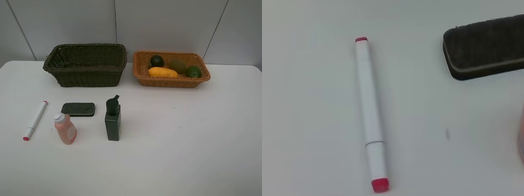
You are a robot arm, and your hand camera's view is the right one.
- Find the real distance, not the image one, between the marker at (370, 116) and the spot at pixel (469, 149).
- 8.3cm
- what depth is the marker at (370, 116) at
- 41.4cm
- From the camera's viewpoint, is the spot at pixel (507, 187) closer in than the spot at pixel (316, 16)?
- yes
